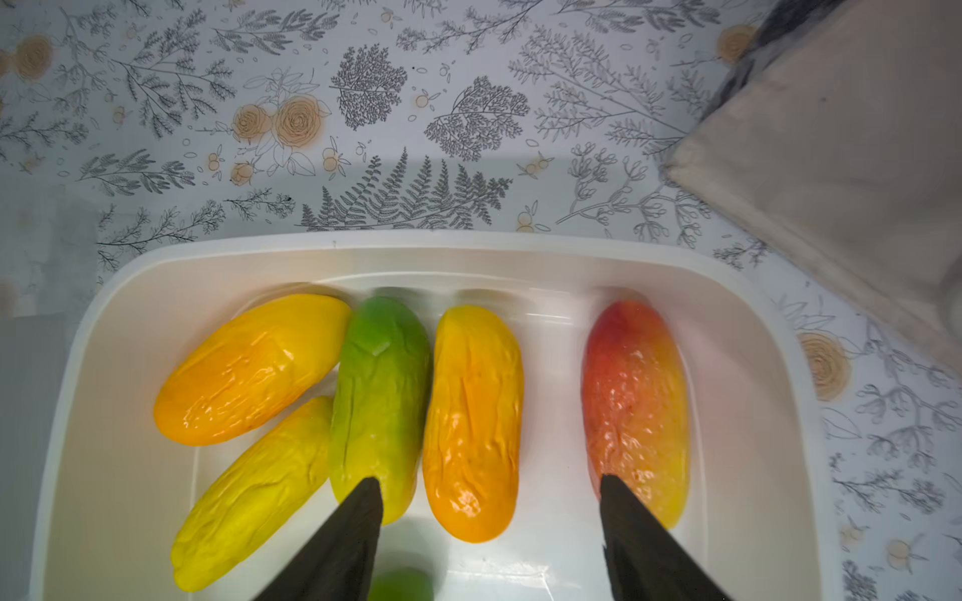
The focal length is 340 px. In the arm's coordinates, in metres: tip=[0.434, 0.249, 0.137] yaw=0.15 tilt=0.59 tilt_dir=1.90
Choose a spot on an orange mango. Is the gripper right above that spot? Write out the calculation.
Orange mango: pixel (472, 430)
Where the gripper would land: (505, 427)
Error right in the image ~ -0.016 m
Error up in the image ~ -0.001 m
Image right, in the arm's axes = (cos(yaw), sin(yaw)) = (cos(0.15), sin(0.15)) = (0.989, 0.149)
Image up, in the arm's axes = (-sin(yaw), cos(yaw)) = (-0.149, 0.989)
Move = error right * image right + error up * image up = -0.016 * (0.989, 0.149) + (-0.001) * (-0.149, 0.989) = (-0.016, -0.003) m
Target = tip + move = (0.434, 0.249) + (-0.016, -0.003) = (0.418, 0.246) m
Length of the move = sqrt((-0.016)**2 + (-0.003)**2) = 0.016 m
Lined up (within 0.02 m)? 0.016 < 0.02, so yes
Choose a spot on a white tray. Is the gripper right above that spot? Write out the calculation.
White tray: pixel (125, 481)
Where the gripper would land: (505, 427)
Error right in the image ~ -0.222 m
Error up in the image ~ -0.035 m
Image right, in the arm's axes = (cos(yaw), sin(yaw)) = (cos(0.15), sin(0.15)) = (0.989, 0.149)
Image up, in the arm's axes = (-sin(yaw), cos(yaw)) = (-0.149, 0.989)
Move = error right * image right + error up * image up = -0.222 * (0.989, 0.149) + (-0.035) * (-0.149, 0.989) = (-0.214, -0.068) m
Target = tip + move = (0.434, 0.249) + (-0.214, -0.068) = (0.220, 0.181) m
Length of the move = sqrt((-0.214)**2 + (-0.068)**2) = 0.225 m
Lined up (within 0.02 m)? 0.225 >= 0.02, so no
